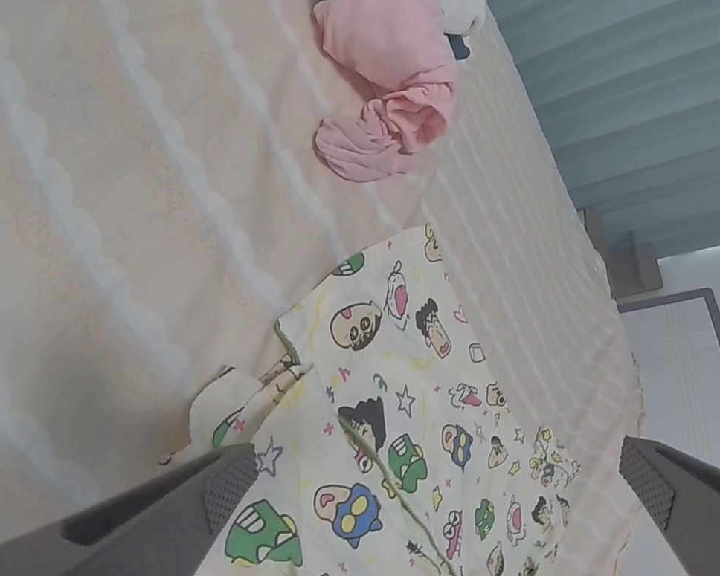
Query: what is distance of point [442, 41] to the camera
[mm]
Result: 318 millimeters
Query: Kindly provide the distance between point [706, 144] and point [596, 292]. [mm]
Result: 893 millimeters
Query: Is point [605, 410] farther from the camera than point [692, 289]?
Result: no
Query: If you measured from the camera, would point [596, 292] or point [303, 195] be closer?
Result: point [303, 195]
